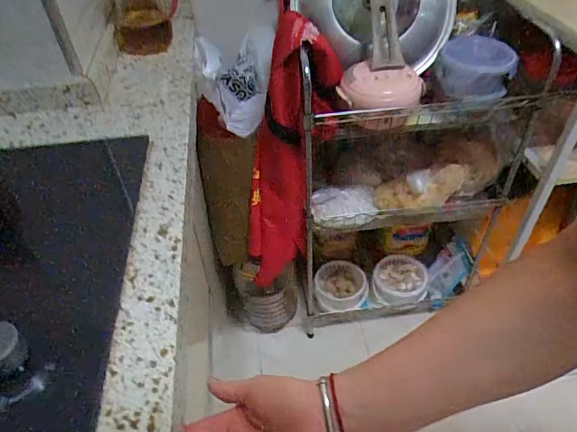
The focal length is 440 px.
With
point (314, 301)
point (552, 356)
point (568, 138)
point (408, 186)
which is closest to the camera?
point (552, 356)

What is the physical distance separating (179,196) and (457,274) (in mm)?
940

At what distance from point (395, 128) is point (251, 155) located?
0.295 m

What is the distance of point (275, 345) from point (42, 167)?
85.6cm

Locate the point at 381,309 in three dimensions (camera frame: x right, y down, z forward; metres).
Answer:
(0.258, 0.258, 1.225)

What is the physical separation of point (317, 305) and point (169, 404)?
867 millimetres

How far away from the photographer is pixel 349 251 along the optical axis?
126.6 centimetres

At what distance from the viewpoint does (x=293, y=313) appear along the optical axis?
122.1 centimetres

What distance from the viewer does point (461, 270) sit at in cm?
122.8

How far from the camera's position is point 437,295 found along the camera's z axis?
122.8 centimetres

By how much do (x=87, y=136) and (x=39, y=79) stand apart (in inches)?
4.15

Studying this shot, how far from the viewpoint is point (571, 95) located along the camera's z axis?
0.826 metres

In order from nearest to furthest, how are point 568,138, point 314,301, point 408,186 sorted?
1. point 568,138
2. point 408,186
3. point 314,301

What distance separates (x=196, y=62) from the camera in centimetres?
77.8

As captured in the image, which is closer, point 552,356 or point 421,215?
point 552,356

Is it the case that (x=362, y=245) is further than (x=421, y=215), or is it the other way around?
(x=362, y=245)

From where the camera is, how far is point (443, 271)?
124.2 centimetres

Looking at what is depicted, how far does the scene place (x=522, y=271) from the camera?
0.328 m

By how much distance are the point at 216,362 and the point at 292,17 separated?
0.882m

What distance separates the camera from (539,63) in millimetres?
789

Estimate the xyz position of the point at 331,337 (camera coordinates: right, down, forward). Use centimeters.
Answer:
(12.3, 35.0, 127.3)

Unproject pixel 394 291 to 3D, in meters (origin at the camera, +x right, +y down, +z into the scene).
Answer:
(0.289, 0.208, 1.215)

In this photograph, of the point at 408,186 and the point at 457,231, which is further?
the point at 457,231
